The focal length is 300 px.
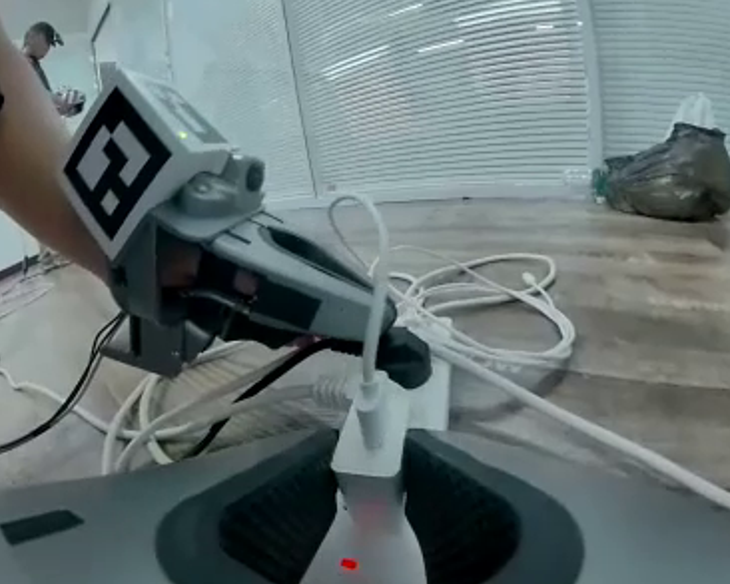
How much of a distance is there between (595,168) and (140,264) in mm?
1036

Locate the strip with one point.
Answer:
[429,397]

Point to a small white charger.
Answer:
(362,545)

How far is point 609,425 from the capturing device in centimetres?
14.8

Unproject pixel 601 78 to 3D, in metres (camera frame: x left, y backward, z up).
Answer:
(-0.675, -0.605, 0.610)

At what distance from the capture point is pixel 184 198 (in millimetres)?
132

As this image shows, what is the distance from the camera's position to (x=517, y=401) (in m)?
0.188

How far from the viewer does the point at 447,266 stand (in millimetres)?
427

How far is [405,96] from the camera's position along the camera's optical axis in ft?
3.105

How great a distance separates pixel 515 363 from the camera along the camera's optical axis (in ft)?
0.713

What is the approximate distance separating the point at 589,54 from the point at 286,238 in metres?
1.012

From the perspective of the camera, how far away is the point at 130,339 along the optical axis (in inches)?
6.48

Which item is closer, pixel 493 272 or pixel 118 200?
pixel 118 200

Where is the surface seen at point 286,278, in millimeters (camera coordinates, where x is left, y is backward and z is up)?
(39, -147, 7)

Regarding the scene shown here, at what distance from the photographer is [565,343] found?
0.211m

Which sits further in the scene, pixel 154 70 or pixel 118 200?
pixel 154 70

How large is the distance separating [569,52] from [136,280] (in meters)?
1.092

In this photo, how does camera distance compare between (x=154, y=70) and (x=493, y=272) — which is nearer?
(x=493, y=272)

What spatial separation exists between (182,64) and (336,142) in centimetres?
137.6
